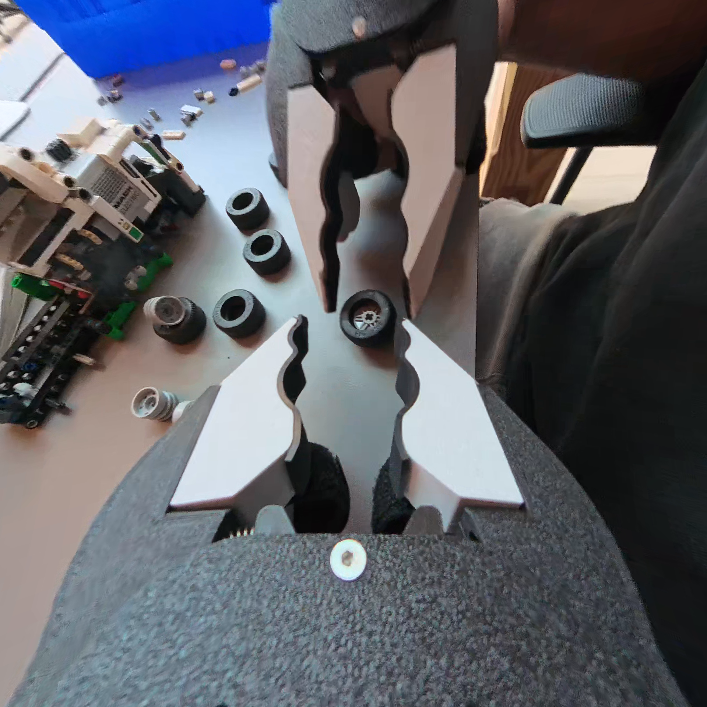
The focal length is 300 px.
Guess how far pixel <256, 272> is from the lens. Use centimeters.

20.4 cm

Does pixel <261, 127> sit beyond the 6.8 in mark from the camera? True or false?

true

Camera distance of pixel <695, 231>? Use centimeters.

12.1 cm

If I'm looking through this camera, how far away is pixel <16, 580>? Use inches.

6.3 in

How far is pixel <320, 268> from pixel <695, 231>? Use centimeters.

15.9 cm

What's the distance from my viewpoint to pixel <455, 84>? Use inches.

4.3 in

